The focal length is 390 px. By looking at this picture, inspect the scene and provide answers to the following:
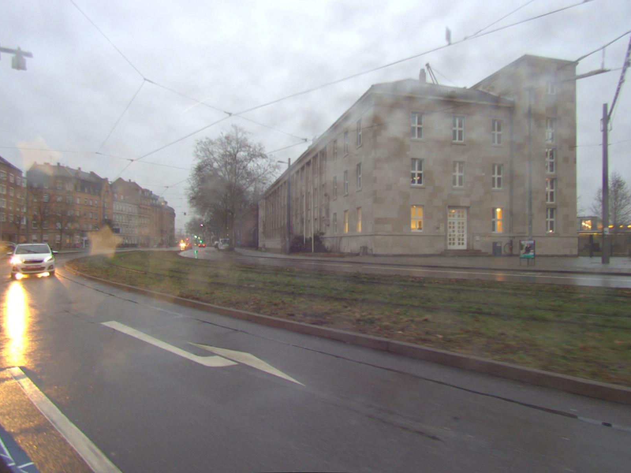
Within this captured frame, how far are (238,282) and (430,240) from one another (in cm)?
2071

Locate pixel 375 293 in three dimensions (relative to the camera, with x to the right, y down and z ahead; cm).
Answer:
(152, 143, 1008)

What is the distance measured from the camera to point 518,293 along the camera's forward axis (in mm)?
10244

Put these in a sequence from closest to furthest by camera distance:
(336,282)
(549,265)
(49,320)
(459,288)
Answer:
(49,320), (459,288), (336,282), (549,265)

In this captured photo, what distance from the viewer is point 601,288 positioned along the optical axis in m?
11.4

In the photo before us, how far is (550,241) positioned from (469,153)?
933 cm

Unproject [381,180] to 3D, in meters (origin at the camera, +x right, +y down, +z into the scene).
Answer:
(4.92, -4.06, 29.57)

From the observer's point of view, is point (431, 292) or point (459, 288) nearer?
point (431, 292)

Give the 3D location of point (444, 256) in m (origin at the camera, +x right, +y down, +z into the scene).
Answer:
(9.67, 1.46, 29.83)

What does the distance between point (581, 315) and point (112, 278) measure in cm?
1415

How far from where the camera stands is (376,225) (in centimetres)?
2944

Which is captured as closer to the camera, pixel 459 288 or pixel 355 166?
pixel 459 288

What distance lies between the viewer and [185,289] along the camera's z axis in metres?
11.1

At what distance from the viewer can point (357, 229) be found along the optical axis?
32791mm

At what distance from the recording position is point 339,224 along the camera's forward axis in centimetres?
3721

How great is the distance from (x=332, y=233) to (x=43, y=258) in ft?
84.9

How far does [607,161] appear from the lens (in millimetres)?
22784

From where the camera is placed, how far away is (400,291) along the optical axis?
1110cm

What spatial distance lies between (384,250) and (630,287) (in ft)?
60.9

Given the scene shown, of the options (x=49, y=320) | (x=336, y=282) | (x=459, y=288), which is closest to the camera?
(x=49, y=320)

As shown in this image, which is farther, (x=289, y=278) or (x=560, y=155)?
(x=560, y=155)

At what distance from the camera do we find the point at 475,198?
31582mm

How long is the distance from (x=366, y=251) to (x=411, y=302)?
71.2 ft
